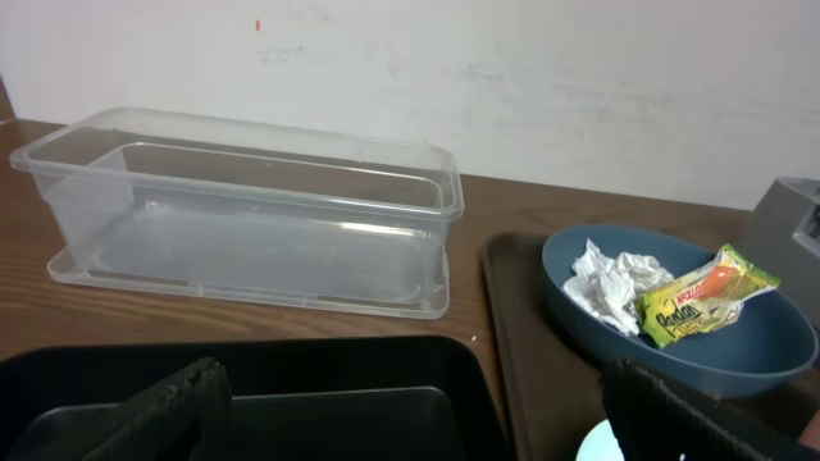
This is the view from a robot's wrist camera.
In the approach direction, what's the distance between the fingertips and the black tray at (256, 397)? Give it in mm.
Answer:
About 123 millimetres, forward only.
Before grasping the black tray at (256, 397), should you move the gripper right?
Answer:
No.
